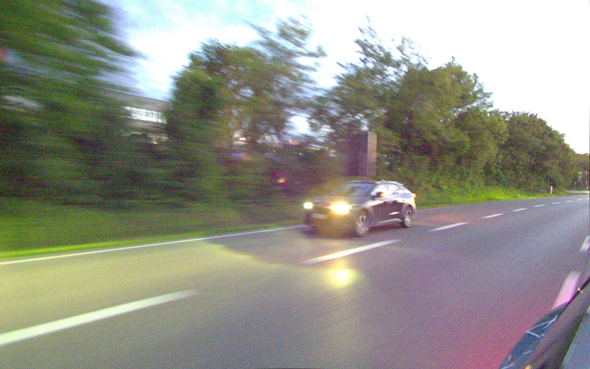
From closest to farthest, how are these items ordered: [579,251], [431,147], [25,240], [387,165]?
[579,251], [25,240], [387,165], [431,147]

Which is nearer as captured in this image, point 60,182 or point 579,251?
point 579,251

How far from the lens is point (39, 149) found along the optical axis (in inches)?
433

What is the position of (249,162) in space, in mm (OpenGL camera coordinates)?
(-2056, 897, -15275)

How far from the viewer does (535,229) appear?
33.0 feet

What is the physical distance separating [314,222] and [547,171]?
201 feet

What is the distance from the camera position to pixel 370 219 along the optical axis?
8.99 meters

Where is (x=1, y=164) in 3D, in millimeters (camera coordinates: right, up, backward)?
(-8806, 466, -9276)

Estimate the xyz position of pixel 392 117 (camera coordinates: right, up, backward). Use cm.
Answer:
(952, 569, -2855)

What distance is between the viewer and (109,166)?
11.4 meters

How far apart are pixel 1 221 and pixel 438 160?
31.7 meters

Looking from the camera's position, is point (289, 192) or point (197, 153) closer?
point (197, 153)

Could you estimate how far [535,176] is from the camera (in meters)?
57.1

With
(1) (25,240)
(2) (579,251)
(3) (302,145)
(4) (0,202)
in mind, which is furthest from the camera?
(3) (302,145)

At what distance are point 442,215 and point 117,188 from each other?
46.6 feet

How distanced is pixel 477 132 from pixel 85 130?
1532 inches

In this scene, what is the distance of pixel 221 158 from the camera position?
1539 cm

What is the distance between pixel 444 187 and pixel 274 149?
20972mm

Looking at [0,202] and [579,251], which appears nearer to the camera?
[579,251]

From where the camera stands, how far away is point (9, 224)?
8647mm

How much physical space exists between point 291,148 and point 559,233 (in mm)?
14912

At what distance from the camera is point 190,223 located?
35.4 ft

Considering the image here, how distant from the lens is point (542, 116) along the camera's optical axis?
56.4 meters
